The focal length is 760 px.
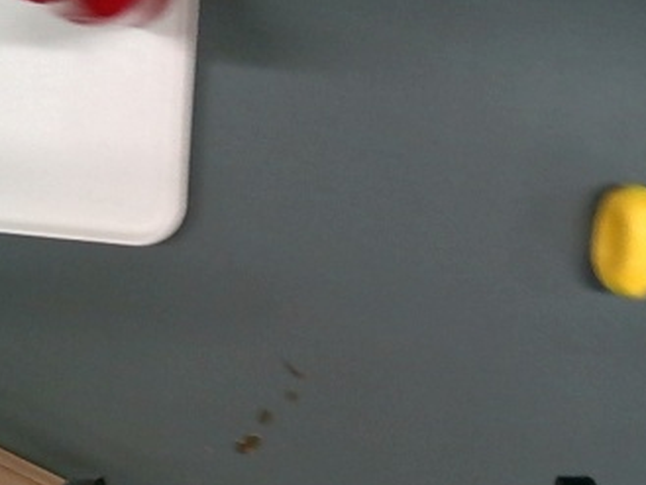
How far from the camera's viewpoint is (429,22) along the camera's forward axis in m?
0.516

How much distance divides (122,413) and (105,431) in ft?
0.069

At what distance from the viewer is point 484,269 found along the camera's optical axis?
1.861 feet

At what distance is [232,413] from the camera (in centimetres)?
60.0

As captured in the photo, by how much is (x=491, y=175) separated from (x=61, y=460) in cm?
40.2

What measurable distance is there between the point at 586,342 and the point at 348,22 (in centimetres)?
30.6

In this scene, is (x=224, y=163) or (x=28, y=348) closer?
(x=224, y=163)

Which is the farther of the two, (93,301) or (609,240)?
(93,301)

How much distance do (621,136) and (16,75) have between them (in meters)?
0.428

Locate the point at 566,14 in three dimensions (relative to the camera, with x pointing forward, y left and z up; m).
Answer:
(0.514, -0.170, 0.159)

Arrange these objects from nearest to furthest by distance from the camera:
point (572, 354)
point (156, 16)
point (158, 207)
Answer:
point (156, 16) → point (158, 207) → point (572, 354)

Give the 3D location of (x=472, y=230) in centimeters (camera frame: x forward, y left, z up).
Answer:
(55.9, -11.1, 0.9)

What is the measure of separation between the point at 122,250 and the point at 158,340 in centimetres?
7.5

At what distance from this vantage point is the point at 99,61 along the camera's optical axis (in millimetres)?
523

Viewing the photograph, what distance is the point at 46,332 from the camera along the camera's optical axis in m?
0.581

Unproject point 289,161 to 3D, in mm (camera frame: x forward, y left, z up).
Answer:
(544, 23, 58)

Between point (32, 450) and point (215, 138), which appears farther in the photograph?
point (32, 450)

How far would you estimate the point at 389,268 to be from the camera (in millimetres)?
567

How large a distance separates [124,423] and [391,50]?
351mm

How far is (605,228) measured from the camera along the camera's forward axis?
1.772ft

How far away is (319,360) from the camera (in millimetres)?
588

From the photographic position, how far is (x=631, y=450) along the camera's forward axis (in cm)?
61.2

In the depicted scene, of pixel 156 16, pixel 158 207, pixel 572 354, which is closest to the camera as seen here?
pixel 156 16
